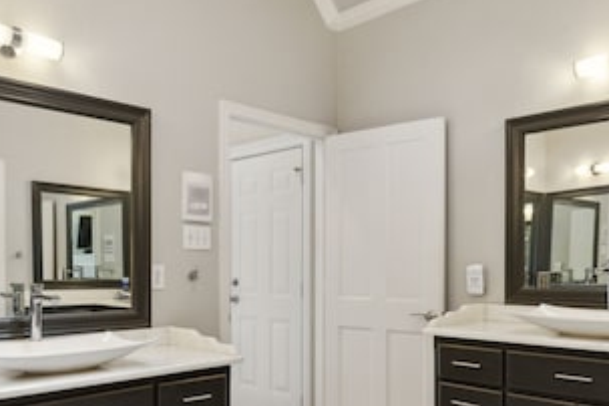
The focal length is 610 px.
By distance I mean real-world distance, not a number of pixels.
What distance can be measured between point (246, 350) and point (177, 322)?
1.61m

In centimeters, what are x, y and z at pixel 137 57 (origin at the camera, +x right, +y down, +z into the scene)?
(-82, -71, 306)

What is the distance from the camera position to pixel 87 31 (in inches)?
113

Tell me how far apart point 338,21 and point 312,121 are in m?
0.72

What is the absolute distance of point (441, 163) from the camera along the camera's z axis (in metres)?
3.48

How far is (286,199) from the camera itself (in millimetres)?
4384

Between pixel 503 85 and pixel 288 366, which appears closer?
pixel 503 85

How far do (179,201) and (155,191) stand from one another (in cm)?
15

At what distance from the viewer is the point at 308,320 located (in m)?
4.06

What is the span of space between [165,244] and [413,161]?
1.50 metres

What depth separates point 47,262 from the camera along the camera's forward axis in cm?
263

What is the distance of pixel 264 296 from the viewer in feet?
14.7

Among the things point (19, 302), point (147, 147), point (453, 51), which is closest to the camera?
point (19, 302)

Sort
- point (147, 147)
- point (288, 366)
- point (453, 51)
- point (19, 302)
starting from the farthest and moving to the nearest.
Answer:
point (288, 366)
point (453, 51)
point (147, 147)
point (19, 302)

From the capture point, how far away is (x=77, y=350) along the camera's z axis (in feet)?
7.19

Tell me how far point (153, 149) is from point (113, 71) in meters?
0.41

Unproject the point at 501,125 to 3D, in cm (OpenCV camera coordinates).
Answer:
(105, -40, 336)

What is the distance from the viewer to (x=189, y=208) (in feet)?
10.5

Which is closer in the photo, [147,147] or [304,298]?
[147,147]

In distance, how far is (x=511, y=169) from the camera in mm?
3281

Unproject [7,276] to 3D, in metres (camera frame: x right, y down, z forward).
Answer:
(-1.25, 0.31, 2.51)

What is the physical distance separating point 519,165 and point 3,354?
8.49ft

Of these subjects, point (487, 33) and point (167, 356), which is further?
point (487, 33)
